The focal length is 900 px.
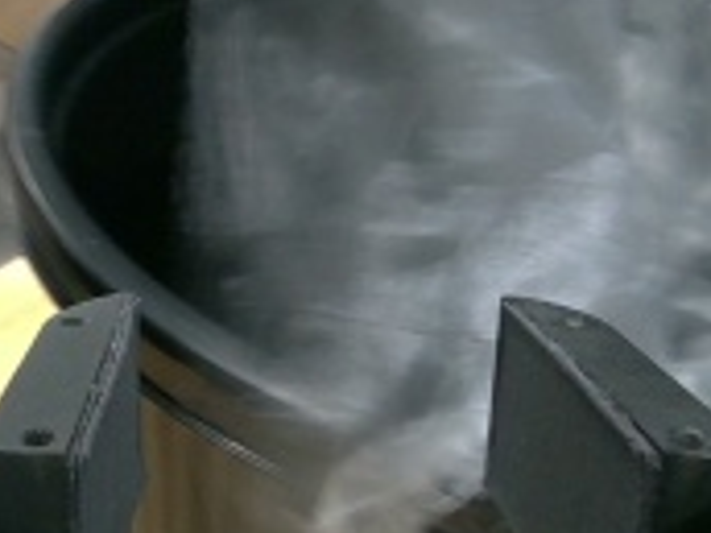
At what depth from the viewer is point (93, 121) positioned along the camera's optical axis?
0.802 ft

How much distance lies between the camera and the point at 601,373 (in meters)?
0.088

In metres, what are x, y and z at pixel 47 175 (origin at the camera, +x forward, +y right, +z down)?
(0.173, -0.061, -0.018)

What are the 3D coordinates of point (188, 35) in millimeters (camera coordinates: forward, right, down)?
(269, -51, -70)

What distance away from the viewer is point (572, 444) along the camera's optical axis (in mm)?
87

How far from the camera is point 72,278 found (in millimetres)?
156

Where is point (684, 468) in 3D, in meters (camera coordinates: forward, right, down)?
(0.073, 0.025, 0.016)

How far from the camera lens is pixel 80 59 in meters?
0.233

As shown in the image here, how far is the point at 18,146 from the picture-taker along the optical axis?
0.593 ft

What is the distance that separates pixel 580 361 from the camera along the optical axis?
9.0 centimetres

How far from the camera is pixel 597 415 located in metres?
0.082

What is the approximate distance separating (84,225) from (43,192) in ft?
0.044

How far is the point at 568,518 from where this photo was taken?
0.288 feet
